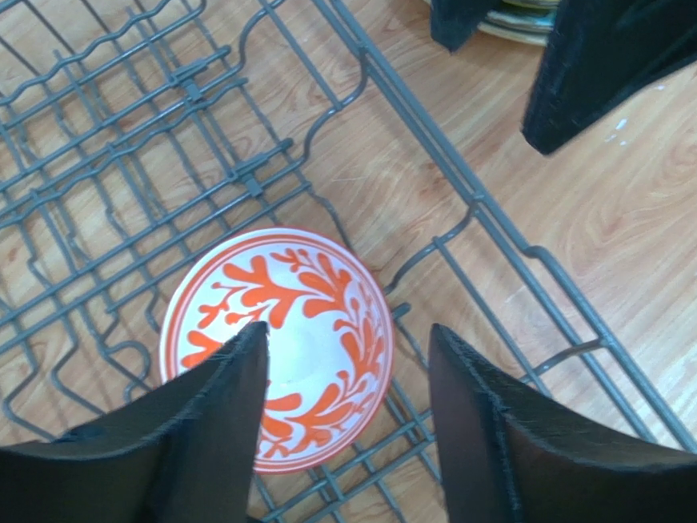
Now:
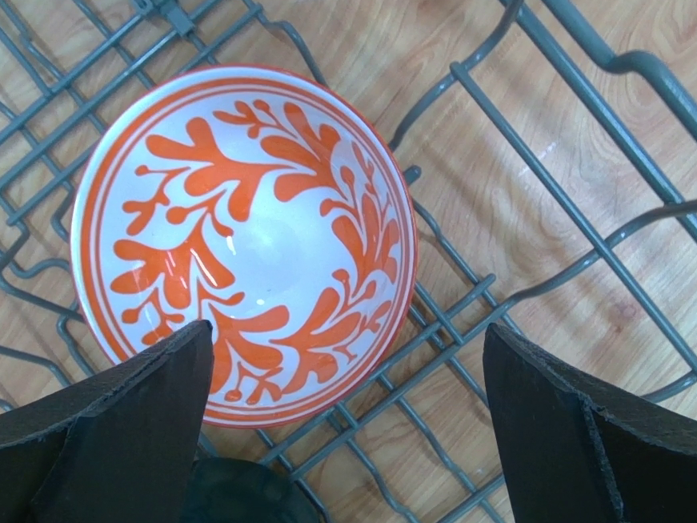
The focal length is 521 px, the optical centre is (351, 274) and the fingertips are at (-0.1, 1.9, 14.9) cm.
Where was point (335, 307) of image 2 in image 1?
[336, 398]
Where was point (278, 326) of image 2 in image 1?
[292, 407]
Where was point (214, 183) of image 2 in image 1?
[262, 299]
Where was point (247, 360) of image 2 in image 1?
[267, 429]
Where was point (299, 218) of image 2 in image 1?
[318, 330]
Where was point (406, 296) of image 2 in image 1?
[385, 389]
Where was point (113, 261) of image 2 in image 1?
[185, 344]
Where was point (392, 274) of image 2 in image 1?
[377, 374]
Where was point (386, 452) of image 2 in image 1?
out of view
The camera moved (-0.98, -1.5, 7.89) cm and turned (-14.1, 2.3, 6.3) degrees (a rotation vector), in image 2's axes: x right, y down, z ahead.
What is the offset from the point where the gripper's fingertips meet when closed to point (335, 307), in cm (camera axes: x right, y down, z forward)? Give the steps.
Match in image 1: (336, 398)
Lens distortion: small
Corrected for the turn = (336, 398) rotated by (14.1, -2.3, -6.3) degrees = (322, 270)
Parallax in y = 270 − 307 = -37 px
Pixels from centre = 270 − 274 = -4 px
Depth = (focal length × move down − pixels from centre × move ahead) ÷ parallax = (521 × (-1.5) − (-4) × 7.89) ÷ (-37) = (-781.5 − (-31.56)) ÷ (-37) = -749.94 ÷ (-37) = 20.3 cm
Right of the camera = (x − centre x) × depth ÷ focal length = (335 − 351) × 20.3 ÷ 521 = -0.6 cm
Down from the camera = (y − centre y) × depth ÷ focal length = (307 − 274) × 20.3 ÷ 521 = 1.3 cm
Offset = (right, down, depth) − fingertips = (-0.6, 1.3, 20.3) − (-0.1, 1.9, 14.9) = (-0.5, -0.6, 5.4) cm
Would closing now pinch that exact spot? no
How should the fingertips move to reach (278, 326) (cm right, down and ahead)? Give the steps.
Match in image 1: (292, 407)
Lens distortion: small
Corrected for the turn = (292, 407) rotated by (14.1, -2.3, -6.3) degrees = (281, 283)
Parallax in y = 283 − 326 = -43 px
Pixels from centre = 283 − 274 = 9 px
Depth = (focal length × move down − pixels from centre × move ahead) ÷ parallax = (521 × (-1.5) − 9 × 7.89) ÷ (-43) = (-781.5 − 71.01) ÷ (-43) = -852.51 ÷ (-43) = 19.8 cm
Right of the camera = (x − centre x) × depth ÷ focal length = (278 − 351) × 19.8 ÷ 521 = -2.8 cm
Down from the camera = (y − centre y) × depth ÷ focal length = (326 − 274) × 19.8 ÷ 521 = 2.0 cm
Offset = (right, down, depth) − fingertips = (-2.8, 2.0, 19.8) − (-0.1, 1.9, 14.9) = (-2.7, 0.1, 4.9) cm
Would closing now pinch that exact spot? no
